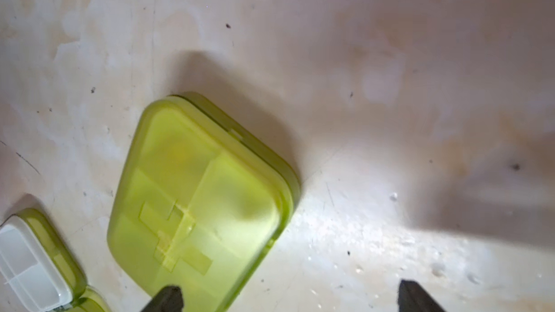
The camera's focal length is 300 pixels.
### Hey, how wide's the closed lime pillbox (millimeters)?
69 millimeters

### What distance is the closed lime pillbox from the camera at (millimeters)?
120 millimeters

